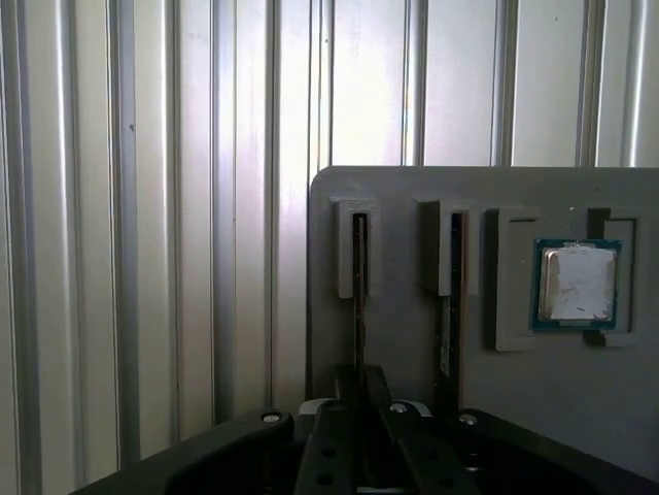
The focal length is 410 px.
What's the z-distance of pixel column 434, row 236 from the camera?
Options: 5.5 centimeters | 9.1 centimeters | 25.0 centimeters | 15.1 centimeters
15.1 centimeters
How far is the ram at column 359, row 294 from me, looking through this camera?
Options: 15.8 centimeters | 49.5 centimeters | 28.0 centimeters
15.8 centimeters
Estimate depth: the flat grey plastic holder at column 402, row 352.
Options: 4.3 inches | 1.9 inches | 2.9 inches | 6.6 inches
6.6 inches
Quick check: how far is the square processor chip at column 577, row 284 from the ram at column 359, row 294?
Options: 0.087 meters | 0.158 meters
0.087 meters
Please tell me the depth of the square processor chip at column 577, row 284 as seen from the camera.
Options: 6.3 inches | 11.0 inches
6.3 inches
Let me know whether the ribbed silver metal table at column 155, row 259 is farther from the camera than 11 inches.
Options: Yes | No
No
